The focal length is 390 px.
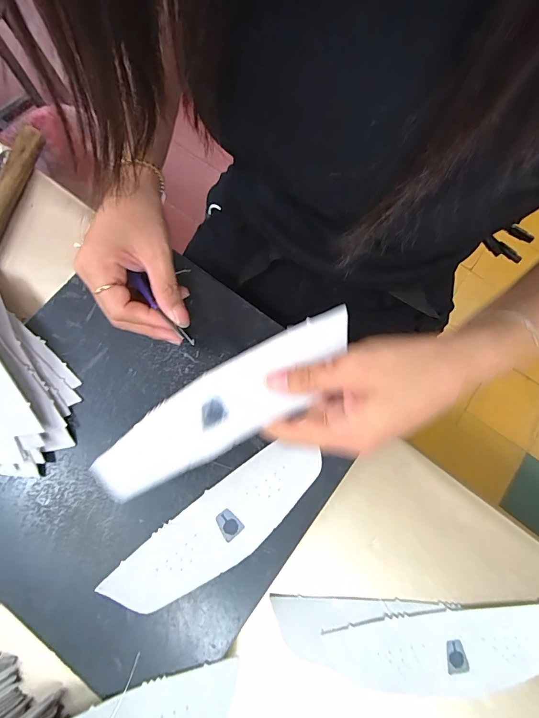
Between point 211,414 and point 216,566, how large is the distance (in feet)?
0.440

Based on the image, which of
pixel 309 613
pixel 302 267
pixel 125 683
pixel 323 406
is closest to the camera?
pixel 323 406

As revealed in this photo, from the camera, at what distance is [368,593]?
315mm

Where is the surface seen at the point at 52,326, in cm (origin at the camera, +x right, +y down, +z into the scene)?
(-19.5, -2.9, 34.5)

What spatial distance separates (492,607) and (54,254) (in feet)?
1.672

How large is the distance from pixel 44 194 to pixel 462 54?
40.7 centimetres

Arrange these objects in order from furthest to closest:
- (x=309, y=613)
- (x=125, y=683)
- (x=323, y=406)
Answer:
(x=309, y=613) → (x=125, y=683) → (x=323, y=406)

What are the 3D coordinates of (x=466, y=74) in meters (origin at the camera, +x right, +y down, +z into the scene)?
(0.078, -0.113, 0.153)

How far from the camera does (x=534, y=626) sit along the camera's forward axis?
308 mm

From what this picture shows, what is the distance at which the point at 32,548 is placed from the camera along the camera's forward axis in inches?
11.61

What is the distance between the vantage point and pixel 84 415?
32.5cm

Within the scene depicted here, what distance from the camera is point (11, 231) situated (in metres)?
0.391

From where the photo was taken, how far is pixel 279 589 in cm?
31.4

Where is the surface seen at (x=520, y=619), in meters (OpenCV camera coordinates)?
(0.200, 0.208, 0.307)

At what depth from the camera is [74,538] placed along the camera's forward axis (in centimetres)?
29.8

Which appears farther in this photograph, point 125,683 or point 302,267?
point 302,267

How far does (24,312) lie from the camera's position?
369 millimetres

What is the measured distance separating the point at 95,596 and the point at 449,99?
37.4 centimetres

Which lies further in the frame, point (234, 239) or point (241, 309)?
point (234, 239)

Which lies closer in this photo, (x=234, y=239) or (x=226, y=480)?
(x=226, y=480)

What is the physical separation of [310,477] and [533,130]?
25.7cm

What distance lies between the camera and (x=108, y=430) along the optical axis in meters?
0.321

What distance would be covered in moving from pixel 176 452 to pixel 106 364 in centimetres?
14.0
